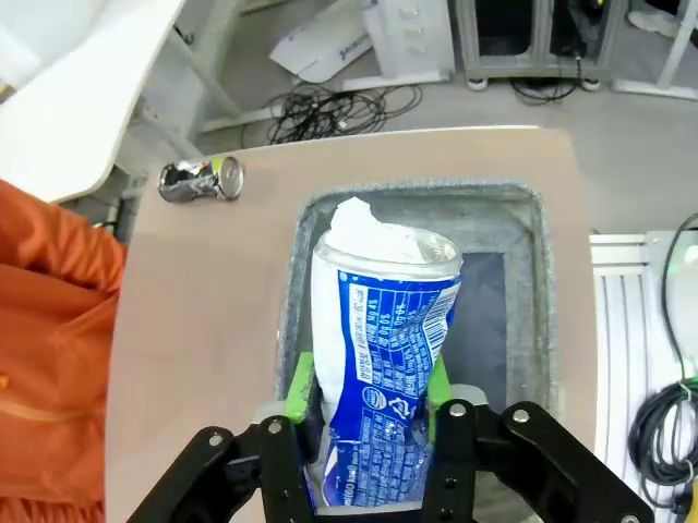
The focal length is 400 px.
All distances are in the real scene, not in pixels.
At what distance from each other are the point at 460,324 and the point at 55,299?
1.664 feet

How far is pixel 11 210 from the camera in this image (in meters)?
0.366

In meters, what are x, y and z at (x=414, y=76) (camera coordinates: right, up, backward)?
(0.274, 0.797, -1.508)

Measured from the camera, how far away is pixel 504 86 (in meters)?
1.420

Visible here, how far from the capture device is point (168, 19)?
753 mm

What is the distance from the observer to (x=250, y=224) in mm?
470

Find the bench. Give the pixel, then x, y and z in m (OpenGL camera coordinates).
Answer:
(208, 328), at (-0.166, -0.072, -0.444)

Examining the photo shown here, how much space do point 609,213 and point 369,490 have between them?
1.389 m

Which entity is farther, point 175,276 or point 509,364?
point 175,276

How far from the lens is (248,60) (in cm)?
192.8

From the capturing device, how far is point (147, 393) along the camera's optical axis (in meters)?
0.442

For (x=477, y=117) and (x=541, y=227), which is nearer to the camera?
(x=541, y=227)

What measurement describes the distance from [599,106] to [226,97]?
1.611m

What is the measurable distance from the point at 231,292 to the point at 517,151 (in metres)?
0.367

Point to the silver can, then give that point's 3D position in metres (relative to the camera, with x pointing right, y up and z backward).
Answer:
[199, 180], at (-0.189, 0.110, -0.465)

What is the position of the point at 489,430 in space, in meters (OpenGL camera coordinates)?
(0.039, -0.046, -0.100)

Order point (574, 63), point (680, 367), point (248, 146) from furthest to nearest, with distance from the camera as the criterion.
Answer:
point (248, 146), point (574, 63), point (680, 367)

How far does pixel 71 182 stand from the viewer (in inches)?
25.16

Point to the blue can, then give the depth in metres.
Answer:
[382, 316], 0.110 metres

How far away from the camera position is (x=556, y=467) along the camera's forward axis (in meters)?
0.079
